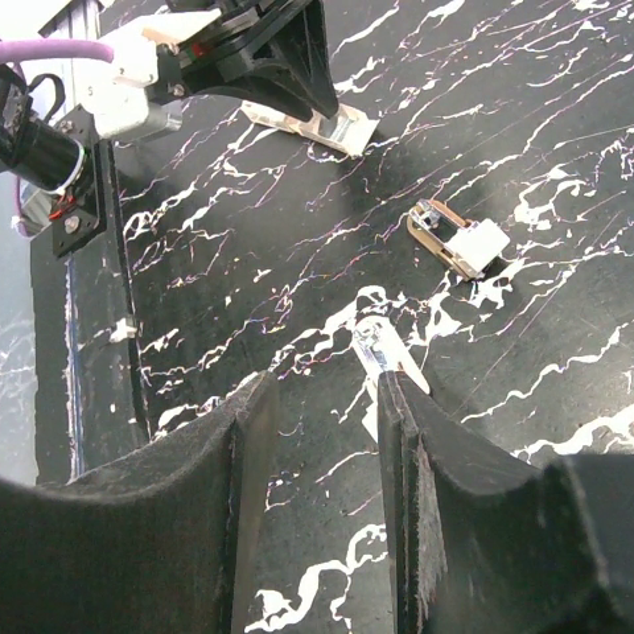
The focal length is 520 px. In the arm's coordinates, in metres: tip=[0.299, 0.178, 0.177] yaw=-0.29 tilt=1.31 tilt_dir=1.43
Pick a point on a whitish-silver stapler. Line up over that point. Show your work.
Whitish-silver stapler: at (382, 349)
Spot straight below the gripper: (471, 452)
Gap right in the picture ≈ -0.045 m
Gap up in the picture ≈ 0.062 m
Picture right, in the arm's axes = (cos(yaw), sin(yaw)) = (cos(-0.29), sin(-0.29)) = (0.958, -0.286)
Picture up, in the arm's axes = (-sin(yaw), cos(yaw)) = (0.286, 0.958)
Move = gap right × picture right + gap up × picture up = -0.045 × (0.958, -0.286) + 0.062 × (0.286, 0.958) = (-0.025, 0.072) m
Target = tip + move = (0.299, 0.178) + (-0.025, 0.072) = (0.274, 0.250) m
Distance to move = √((-0.025)² + 0.072²) = 0.076 m
Lined up already (within 0.02 m)? 0.076 ≥ 0.02, so no
